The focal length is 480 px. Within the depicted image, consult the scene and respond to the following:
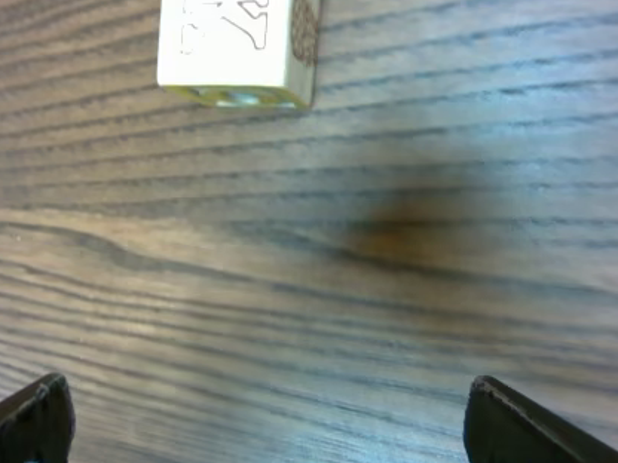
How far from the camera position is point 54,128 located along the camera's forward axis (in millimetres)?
147

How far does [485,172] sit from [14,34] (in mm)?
150

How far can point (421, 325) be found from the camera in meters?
0.126

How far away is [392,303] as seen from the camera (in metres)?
0.127

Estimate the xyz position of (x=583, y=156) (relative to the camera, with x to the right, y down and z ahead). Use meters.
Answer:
(0.062, -0.017, 0.115)

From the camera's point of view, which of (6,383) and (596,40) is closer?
(596,40)

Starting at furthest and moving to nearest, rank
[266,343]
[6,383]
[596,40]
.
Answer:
[6,383]
[266,343]
[596,40]

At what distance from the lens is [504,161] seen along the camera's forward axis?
119 mm

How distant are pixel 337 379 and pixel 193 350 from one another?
1.69 inches

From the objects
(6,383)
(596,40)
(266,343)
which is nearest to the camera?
(596,40)

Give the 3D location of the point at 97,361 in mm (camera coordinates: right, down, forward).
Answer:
(-68, 42, 149)

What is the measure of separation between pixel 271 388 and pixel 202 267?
0.039 metres

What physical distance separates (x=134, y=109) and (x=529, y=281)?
11.7cm

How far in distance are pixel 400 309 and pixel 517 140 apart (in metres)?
0.050

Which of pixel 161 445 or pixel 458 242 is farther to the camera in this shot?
pixel 161 445

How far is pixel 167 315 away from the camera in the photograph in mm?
142

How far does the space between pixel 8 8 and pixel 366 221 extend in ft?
0.444

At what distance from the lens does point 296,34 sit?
0.105 metres

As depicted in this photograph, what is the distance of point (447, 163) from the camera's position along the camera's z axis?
0.400 ft

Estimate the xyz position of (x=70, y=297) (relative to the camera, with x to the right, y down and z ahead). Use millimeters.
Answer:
(-77, 21, 150)

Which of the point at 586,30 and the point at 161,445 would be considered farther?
the point at 161,445

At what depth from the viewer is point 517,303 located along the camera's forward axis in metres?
0.121

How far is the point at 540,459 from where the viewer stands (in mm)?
74
